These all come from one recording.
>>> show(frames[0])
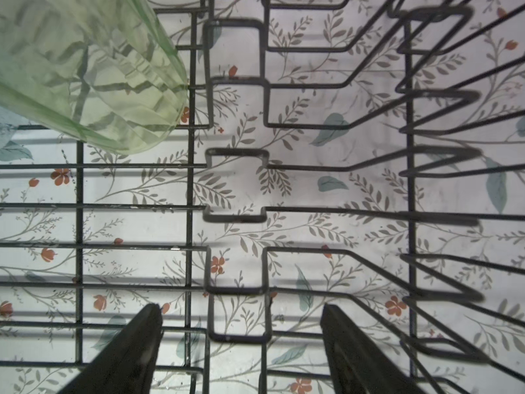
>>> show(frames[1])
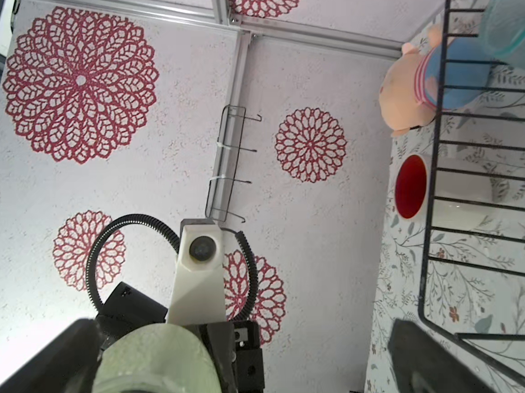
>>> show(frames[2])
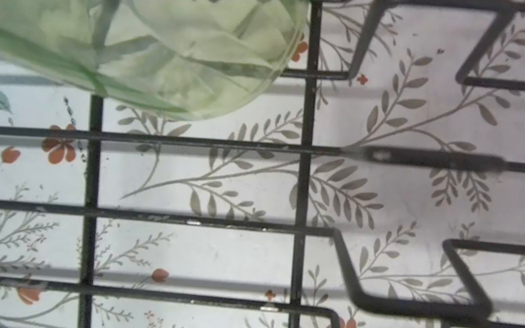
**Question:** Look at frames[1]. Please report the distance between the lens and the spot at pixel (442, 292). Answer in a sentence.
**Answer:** It's about 45.5 centimeters away.

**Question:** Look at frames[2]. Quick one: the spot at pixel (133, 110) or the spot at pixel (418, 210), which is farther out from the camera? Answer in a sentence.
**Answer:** I think the spot at pixel (133, 110).

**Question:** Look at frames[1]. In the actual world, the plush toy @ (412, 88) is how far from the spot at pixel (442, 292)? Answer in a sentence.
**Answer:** They're about 27.5 centimeters apart.

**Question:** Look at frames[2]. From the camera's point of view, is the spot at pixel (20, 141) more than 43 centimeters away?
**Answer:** no

